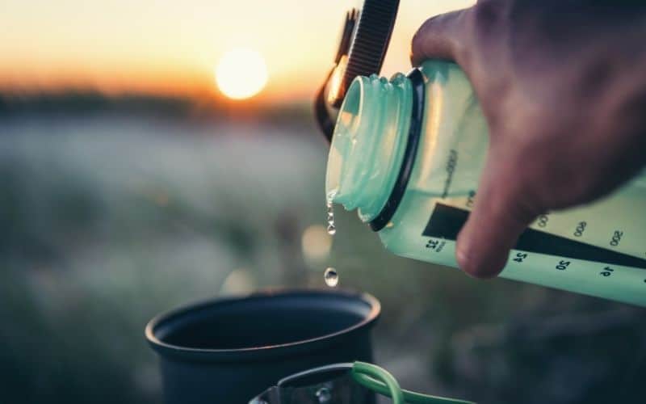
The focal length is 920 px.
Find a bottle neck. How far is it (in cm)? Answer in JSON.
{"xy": [369, 143], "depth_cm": 41.4}
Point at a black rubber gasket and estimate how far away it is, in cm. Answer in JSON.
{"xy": [407, 154], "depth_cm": 41.1}
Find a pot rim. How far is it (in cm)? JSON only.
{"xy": [256, 350], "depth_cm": 44.6}
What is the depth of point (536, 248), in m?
0.430
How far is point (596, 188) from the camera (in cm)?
33.4
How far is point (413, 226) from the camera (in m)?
0.426
